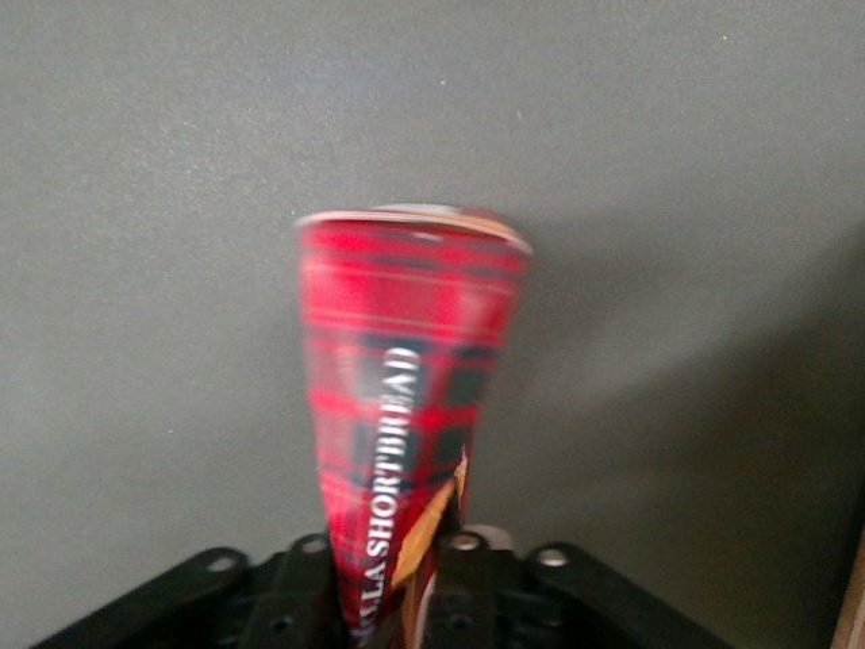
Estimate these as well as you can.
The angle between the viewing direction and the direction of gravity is 14 degrees.
